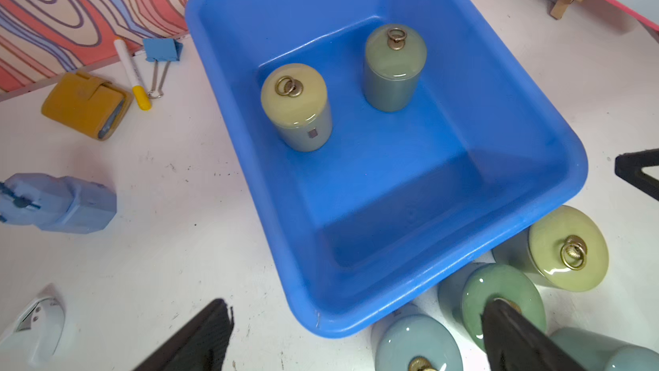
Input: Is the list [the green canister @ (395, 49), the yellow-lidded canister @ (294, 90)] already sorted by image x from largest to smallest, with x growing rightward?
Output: Yes
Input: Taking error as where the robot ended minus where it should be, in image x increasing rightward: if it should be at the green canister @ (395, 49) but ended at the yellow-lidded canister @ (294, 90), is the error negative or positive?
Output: Negative
